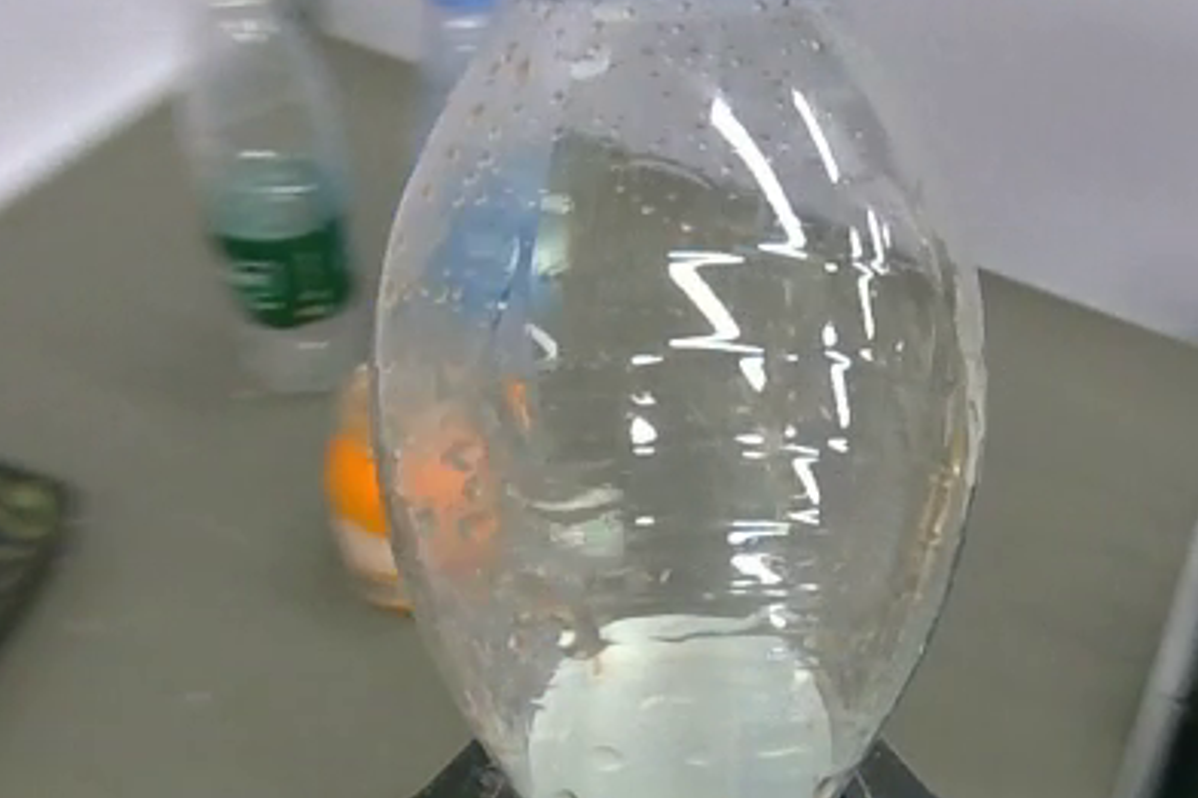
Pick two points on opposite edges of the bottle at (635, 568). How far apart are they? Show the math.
True size: about 4.3 cm
Edge pixels: (401, 568), (948, 568)
Apparent size = 948 - 401 = 547 px
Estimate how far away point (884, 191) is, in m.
0.09
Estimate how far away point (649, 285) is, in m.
0.09
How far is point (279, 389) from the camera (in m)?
0.63
